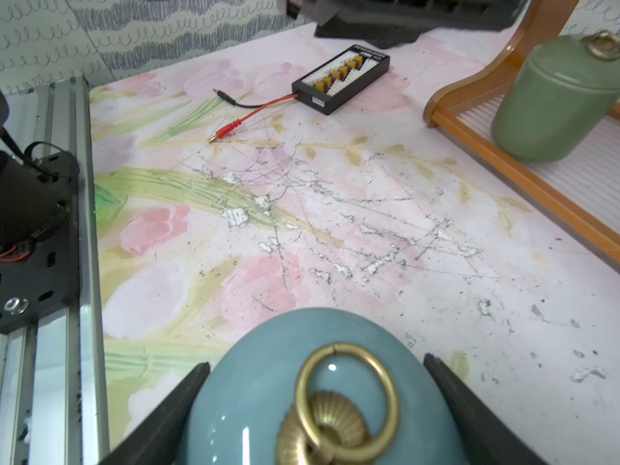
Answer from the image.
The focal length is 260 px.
the spot at pixel 191,257 depth estimate: 23.7 cm
closer: the spot at pixel 343,345 or the spot at pixel 34,43: the spot at pixel 343,345
camera range to the spot at pixel 88,295: 22.3 cm
range to the spot at pixel 544,104: 20.9 cm
